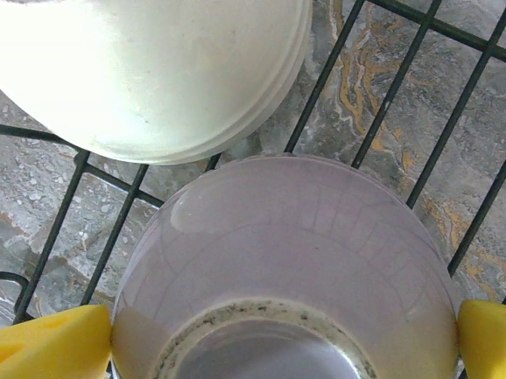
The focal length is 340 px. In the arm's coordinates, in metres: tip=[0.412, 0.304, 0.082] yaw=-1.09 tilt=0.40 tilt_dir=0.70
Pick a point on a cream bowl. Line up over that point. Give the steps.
Cream bowl: pixel (158, 59)
Spot straight below the gripper: (284, 320)
Gap right in the picture ≈ -0.028 m
Gap up in the picture ≈ 0.068 m
Picture right, in the arm's axes = (cos(yaw), sin(yaw)) = (cos(-1.09), sin(-1.09)) = (0.462, -0.887)
Picture up, in the arm's axes = (-sin(yaw), cos(yaw)) = (0.887, 0.462)
Move = gap right * picture right + gap up * picture up = -0.028 * (0.462, -0.887) + 0.068 * (0.887, 0.462) = (0.047, 0.056) m
Goal = tip + move = (0.412, 0.304) + (0.047, 0.056) = (0.459, 0.360) m
Length of the move = sqrt(0.047^2 + 0.056^2) = 0.073 m
Lined up before the move (within 0.02 m)? 0.073 >= 0.02, so no
